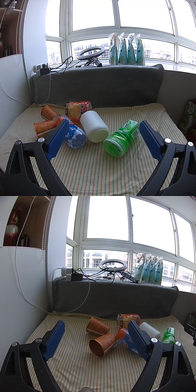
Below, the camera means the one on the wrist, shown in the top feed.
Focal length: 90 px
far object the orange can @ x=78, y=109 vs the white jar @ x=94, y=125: The orange can
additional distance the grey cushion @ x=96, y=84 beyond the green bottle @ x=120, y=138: 254 millimetres
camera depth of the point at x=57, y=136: 83 millimetres
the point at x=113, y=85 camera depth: 461 millimetres
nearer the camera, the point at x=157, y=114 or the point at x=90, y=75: The point at x=157, y=114
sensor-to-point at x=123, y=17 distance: 858 millimetres
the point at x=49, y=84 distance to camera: 507 millimetres
